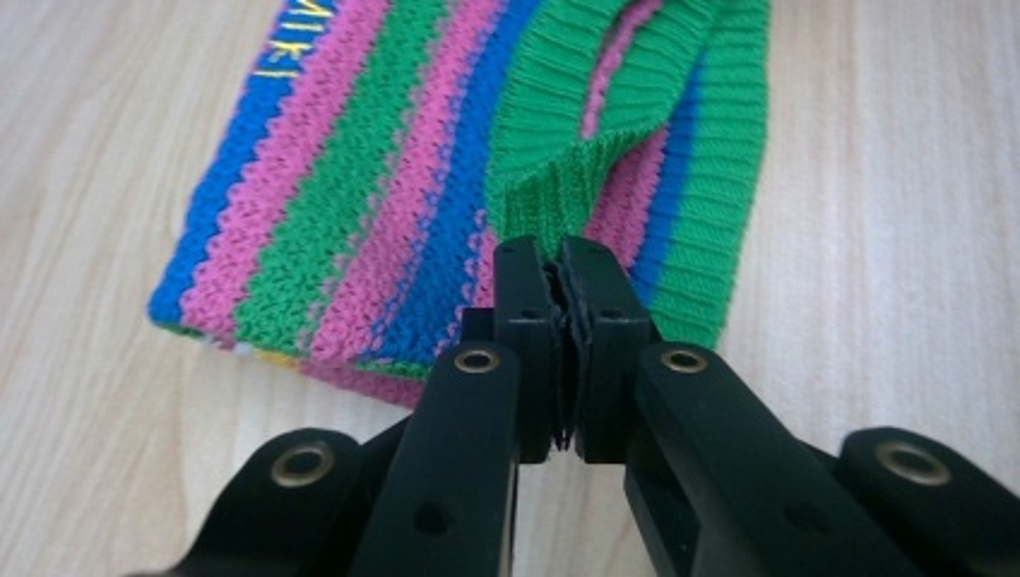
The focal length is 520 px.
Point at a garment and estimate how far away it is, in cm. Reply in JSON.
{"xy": [455, 126], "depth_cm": 14.2}
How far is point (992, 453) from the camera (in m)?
0.101
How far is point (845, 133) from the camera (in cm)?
13.0
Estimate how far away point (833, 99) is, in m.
0.134
